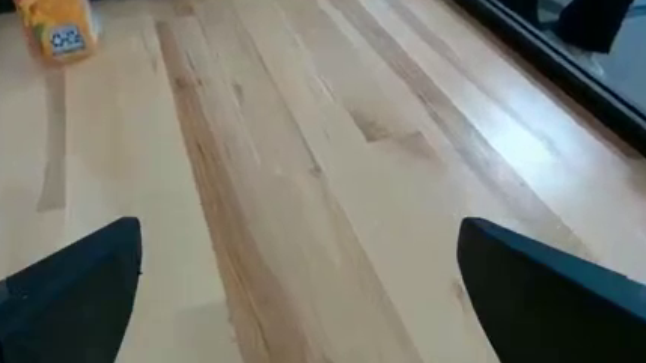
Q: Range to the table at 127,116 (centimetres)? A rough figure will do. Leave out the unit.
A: 40
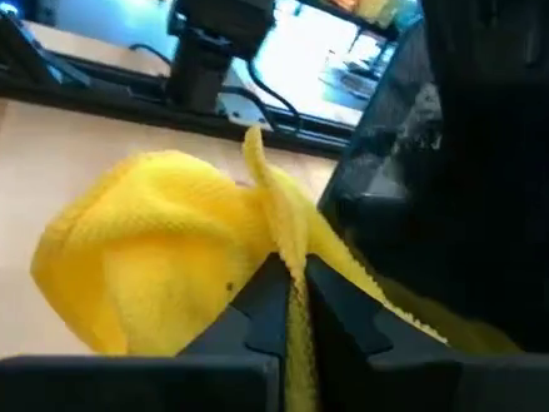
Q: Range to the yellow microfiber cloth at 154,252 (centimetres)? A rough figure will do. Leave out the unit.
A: 11
